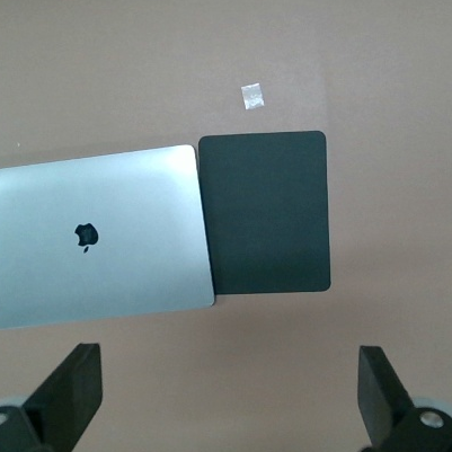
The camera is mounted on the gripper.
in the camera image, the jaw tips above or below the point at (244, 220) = below
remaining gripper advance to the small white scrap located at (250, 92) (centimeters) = 40.5
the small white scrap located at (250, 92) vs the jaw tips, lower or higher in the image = higher
